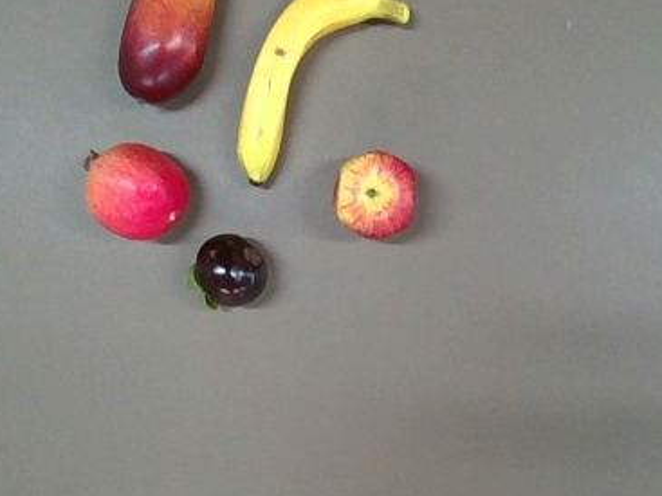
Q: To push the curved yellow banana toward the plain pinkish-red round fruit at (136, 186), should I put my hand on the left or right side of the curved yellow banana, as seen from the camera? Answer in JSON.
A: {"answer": "right"}
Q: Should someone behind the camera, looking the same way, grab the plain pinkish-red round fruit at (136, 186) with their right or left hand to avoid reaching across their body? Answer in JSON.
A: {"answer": "left"}
